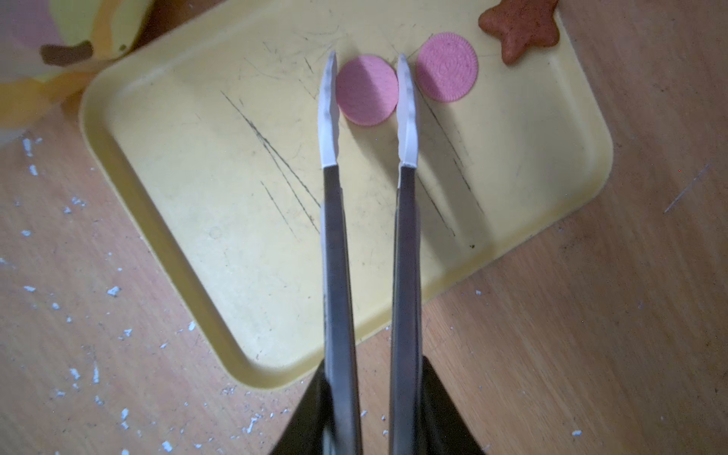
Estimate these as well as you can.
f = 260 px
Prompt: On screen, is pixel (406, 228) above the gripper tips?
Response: Yes.

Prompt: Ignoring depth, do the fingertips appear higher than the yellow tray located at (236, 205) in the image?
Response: No.

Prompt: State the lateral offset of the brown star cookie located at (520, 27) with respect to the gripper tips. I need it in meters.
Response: Just about 0.098 m right.

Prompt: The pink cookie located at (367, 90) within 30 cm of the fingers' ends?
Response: Yes

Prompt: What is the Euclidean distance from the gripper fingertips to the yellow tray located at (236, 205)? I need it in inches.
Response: Approximately 5.4 in.

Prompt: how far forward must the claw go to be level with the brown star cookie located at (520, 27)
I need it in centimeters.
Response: Estimated 14.2 cm.

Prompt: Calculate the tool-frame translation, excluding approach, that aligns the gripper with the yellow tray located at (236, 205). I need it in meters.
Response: Move the gripper 0.092 m left and 0.021 m up.

